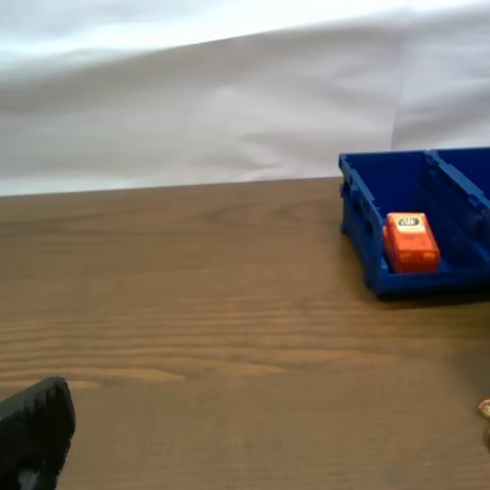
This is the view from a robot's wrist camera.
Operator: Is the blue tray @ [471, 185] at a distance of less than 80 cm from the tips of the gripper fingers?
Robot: yes
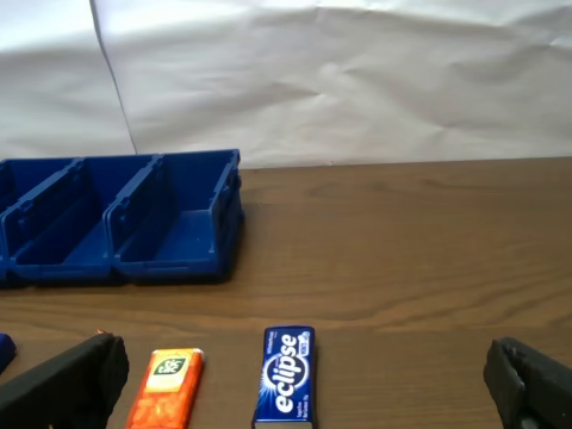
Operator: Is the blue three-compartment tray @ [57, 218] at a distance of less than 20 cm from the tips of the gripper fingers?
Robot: no
